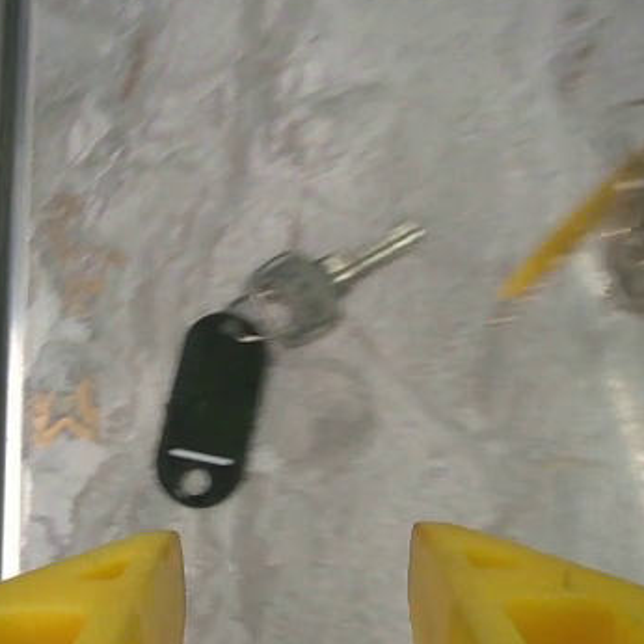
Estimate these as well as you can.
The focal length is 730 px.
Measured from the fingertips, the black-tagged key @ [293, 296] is 10.5cm away.
